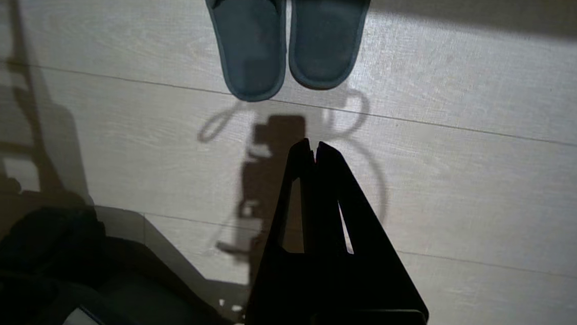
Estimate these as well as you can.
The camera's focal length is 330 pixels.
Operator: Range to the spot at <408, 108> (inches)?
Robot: 16.8 inches
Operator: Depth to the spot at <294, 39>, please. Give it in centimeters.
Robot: 39.4 centimeters
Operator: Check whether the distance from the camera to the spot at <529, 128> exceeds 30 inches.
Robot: no
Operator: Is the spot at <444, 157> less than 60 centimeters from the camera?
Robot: yes
